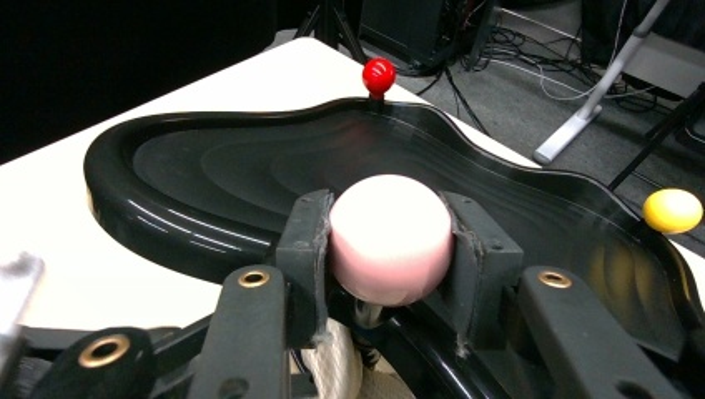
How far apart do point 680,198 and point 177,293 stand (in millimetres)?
411

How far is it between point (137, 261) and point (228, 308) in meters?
0.350

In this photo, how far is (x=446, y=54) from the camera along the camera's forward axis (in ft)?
5.392

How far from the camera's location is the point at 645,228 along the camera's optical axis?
0.283m

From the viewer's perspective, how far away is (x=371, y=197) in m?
0.091

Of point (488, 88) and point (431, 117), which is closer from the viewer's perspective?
point (431, 117)

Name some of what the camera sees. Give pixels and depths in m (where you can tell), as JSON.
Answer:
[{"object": "black tray", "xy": [207, 175]}, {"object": "pink ball", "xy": [391, 238], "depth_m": 0.083}]

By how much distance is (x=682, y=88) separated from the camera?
49.86 inches

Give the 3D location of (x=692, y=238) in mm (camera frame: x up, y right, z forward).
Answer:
(-136, 1182, 1246)

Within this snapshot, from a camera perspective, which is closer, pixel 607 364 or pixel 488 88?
pixel 607 364

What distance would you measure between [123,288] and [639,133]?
1.898 metres

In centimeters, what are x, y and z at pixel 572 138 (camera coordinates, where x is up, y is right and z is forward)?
(24.4, 88.9, 144.6)

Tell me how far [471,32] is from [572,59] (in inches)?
22.31

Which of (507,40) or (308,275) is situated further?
(507,40)

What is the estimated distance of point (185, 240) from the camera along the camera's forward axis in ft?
0.314

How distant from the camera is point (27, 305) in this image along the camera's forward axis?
31.9cm

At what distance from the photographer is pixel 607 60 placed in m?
1.690

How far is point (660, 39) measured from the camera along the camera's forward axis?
1233 mm
